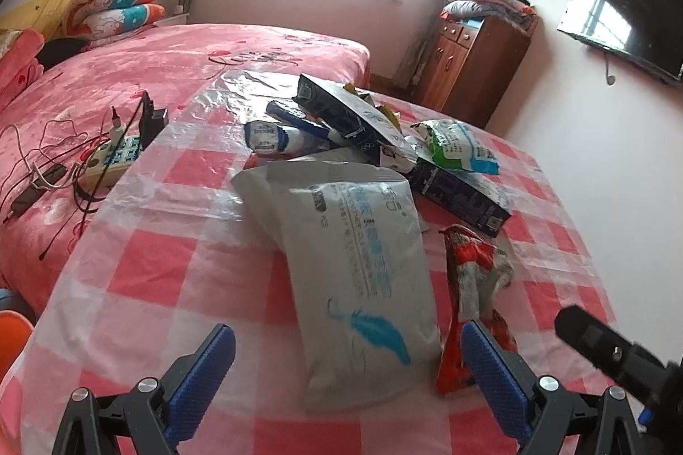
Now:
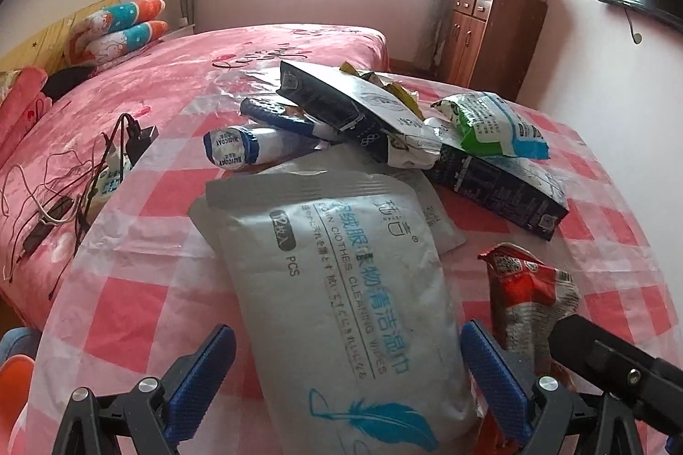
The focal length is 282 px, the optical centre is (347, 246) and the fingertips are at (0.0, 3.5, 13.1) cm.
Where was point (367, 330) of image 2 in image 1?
[367, 266]
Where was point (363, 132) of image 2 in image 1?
[362, 141]
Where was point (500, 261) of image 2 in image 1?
[454, 236]
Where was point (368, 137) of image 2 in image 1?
[366, 145]
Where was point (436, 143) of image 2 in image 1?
[414, 155]
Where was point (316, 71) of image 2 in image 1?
[327, 87]
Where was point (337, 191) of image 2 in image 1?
[354, 177]
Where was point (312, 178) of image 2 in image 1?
[338, 166]
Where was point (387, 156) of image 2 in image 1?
[379, 160]
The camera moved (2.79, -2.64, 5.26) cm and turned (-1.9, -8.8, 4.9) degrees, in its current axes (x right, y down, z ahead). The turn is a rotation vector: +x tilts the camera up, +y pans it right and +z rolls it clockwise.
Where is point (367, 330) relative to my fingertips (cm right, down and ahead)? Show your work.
In image 1: (367, 266)
Lens distortion: small
With the camera's turn undone = (367, 266) rotated by (1.9, 8.8, -4.9) degrees = (413, 253)
Parallax in y = 253 - 330 = -77 px
Pixels from centre = 253 - 246 = 7 px
Depth = (focal length × move down - pixels from centre × move ahead) / parallax = (282 × (-2.64) - 7 × 5.26) / (-77) = (-744.48 - 36.82) / (-77) = -781.3 / (-77) = 10.1 cm
Right of the camera = (x - centre x) × depth / focal length = (367 - 347) × 10.1 / 282 = 0.7 cm
Down from the camera = (y - centre y) × depth / focal length = (330 - 246) × 10.1 / 282 = 3.0 cm
Offset = (right, down, depth) - fingertips = (0.7, 3.0, 10.1) - (0.0, 3.5, 13.1) = (0.7, -0.5, -3.0) cm
Is that point where the fingertips would close? maybe
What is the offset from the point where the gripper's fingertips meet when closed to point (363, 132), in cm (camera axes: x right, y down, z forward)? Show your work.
In image 1: (362, 141)
Lens distortion: small
With the camera's turn undone = (362, 141) rotated by (1.9, 8.8, -4.9) degrees = (397, 125)
Parallax in x = 397 - 363 = 34 px
Pixels from centre = 397 - 347 = 50 px
Depth = (focal length × move right - pixels from centre × move ahead) / parallax = (282 × 2.79 - 50 × 5.26) / 34 = (786.78 - 263) / 34 = 523.78 / 34 = 15.4 cm
Right of the camera ≈ 0.9 cm
Down from the camera ≈ -6.6 cm
Offset = (right, down, depth) - fingertips = (0.9, -6.6, 15.4) - (0.0, 3.5, 13.1) = (0.9, -10.1, 2.3) cm
Is that point where the fingertips would close? no
